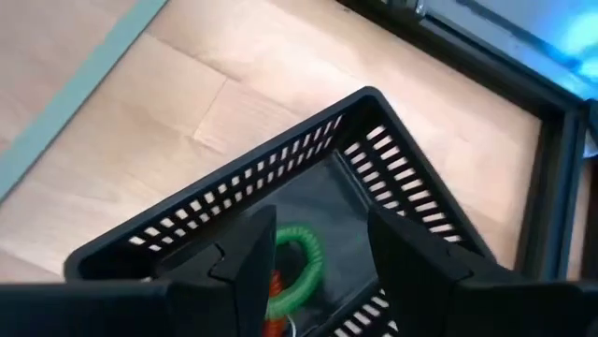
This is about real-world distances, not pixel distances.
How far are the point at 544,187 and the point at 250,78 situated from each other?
0.735 ft

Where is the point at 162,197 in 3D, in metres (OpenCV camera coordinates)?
(-0.077, 0.017, 0.171)

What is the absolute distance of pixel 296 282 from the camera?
0.543ft

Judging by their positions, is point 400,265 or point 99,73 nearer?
point 400,265

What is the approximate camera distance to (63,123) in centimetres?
16.8

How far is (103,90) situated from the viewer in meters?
0.177

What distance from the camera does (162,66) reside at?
0.189m

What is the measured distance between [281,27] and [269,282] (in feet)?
0.595

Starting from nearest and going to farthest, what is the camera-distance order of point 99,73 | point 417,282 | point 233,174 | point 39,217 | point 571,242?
point 417,282 < point 233,174 < point 39,217 < point 99,73 < point 571,242

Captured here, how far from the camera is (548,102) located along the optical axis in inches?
9.16

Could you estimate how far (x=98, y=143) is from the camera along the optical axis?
0.557ft

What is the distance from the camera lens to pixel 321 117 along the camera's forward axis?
0.145 metres

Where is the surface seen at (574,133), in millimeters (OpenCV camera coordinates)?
(208, -26, 227)

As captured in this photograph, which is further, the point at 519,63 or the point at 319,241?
the point at 519,63

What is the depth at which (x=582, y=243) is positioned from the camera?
0.723 ft

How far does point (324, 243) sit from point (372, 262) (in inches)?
1.28

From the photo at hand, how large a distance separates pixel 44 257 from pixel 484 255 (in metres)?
0.218

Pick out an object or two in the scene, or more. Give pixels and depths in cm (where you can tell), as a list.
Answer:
- black slotted basket [368,140]: 17.2 cm
- green coiled band [301,267]
